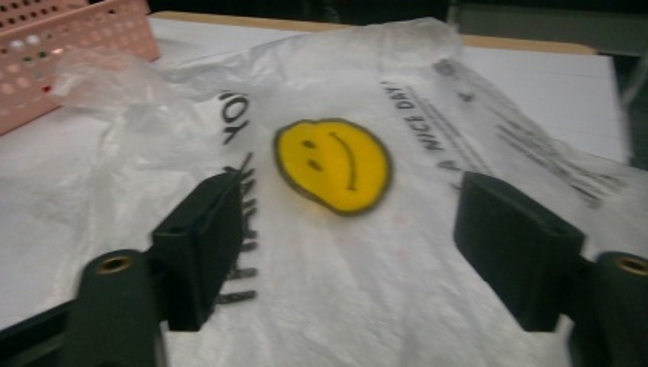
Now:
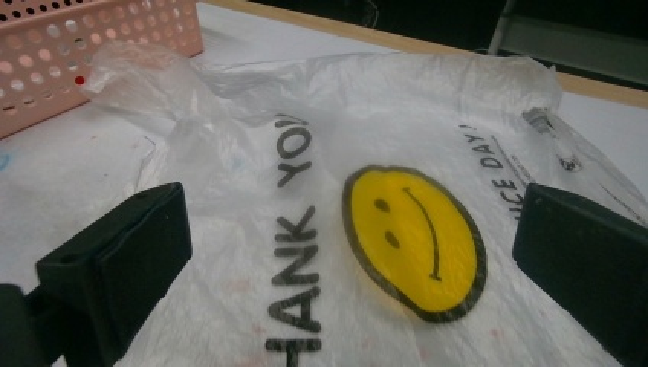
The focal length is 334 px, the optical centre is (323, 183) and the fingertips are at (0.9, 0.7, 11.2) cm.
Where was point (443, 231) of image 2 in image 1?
[361, 157]
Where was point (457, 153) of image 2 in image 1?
[377, 102]
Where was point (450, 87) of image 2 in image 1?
[371, 54]
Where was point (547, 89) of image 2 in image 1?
[452, 43]
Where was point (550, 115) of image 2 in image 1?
[454, 62]
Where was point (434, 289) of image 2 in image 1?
[349, 196]
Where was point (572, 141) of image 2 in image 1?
[470, 80]
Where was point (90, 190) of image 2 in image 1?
[64, 171]
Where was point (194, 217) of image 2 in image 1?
[151, 171]
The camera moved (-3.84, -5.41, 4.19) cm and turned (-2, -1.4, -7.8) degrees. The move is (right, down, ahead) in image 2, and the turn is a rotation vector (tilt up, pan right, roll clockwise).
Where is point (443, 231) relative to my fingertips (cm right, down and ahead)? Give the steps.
Same point in image 1: (361, 157)
Lens distortion: small
With the camera's turn undone = (361, 157) rotated by (2, 1.4, 7.8) degrees = (373, 151)
Disparity in y = 151 - 231 = -80 px
Pixels from centre = 151 - 183 = -32 px
Depth = (focal length × move down - pixels from centre × move ahead) / disparity = (334 × (-5.41) - (-32) × 4.19) / (-80) = (-1806.94 - (-134.08)) / (-80) = -1672.86 / (-80) = 20.9 cm
Right of the camera = (x - centre x) × depth / focal length = (443 - 323) × 20.9 / 334 = 7.5 cm
Down from the camera = (y - centre y) × depth / focal length = (231 - 183) × 20.9 / 334 = 3.0 cm
From the fingertips = (right, down, depth) - fingertips = (7.5, 3.0, 20.9) - (0.9, 0.7, 11.2) = (6.6, 2.3, 9.7) cm
If I closed now, would that point be between the fingertips? no
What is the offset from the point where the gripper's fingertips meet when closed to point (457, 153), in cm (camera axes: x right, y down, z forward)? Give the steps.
Same point in image 1: (377, 102)
Lens distortion: small
With the camera's turn undone = (377, 102) rotated by (2, 1.4, 7.8) degrees = (397, 98)
Disparity in x = 397 - 457 = -60 px
Pixels from centre = 397 - 323 = 74 px
Depth = (focal length × move right - pixels from centre × move ahead) / disparity = (334 × (-3.84) - 74 × 4.19) / (-60) = (-1282.56 - 310.06) / (-60) = -1592.62 / (-60) = 26.5 cm
Right of the camera = (x - centre x) × depth / focal length = (457 - 323) × 26.5 / 334 = 10.6 cm
Down from the camera = (y - centre y) × depth / focal length = (153 - 183) × 26.5 / 334 = -2.4 cm
From the fingertips = (right, down, depth) - fingertips = (10.6, -2.4, 26.5) - (0.9, 0.7, 11.2) = (9.7, -3.1, 15.3) cm
If I closed now, would that point be between the fingertips? no
